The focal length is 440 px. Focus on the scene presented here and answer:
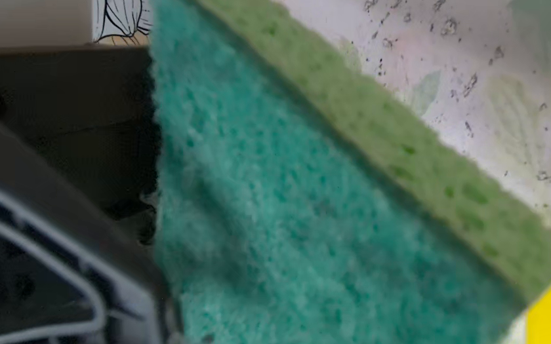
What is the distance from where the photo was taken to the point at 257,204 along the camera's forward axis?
92 mm

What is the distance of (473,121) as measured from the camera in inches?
9.13

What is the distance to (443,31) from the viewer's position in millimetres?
251

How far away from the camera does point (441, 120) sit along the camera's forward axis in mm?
250

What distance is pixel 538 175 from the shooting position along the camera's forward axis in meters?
0.200

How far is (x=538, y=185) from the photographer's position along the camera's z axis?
0.200 metres

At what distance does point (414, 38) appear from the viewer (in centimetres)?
26.9
